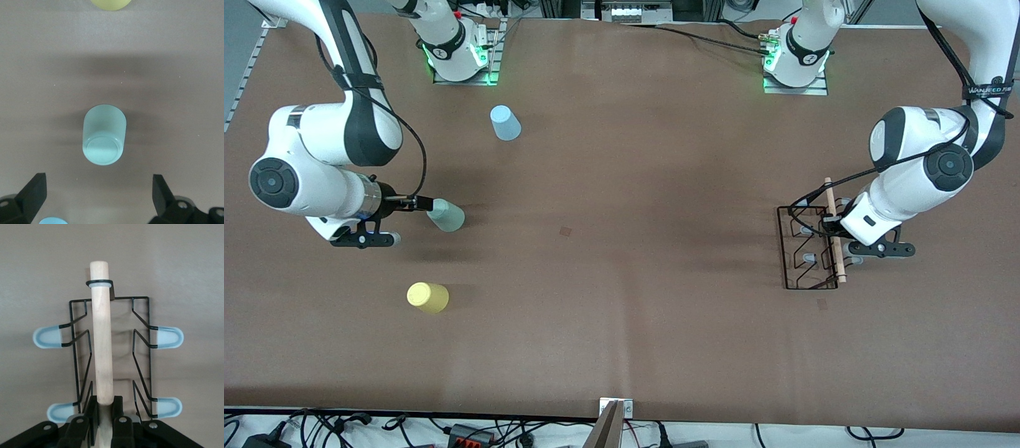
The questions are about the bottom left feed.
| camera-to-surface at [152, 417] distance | 19 centimetres |
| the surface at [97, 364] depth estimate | 14 centimetres |
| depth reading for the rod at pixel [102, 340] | 13 centimetres |
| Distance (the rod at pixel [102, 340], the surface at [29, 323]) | 23 centimetres |
